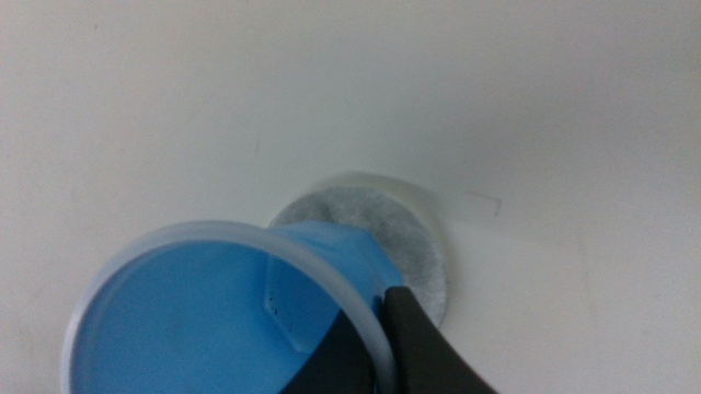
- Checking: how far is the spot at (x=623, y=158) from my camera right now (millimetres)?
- 199 millimetres.
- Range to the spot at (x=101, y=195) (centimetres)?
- 24 centimetres.
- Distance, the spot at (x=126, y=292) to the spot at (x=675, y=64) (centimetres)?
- 23 centimetres.
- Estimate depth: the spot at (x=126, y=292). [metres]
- 0.19 metres.
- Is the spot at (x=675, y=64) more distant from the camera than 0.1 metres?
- Yes.
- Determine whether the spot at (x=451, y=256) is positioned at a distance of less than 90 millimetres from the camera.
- No.
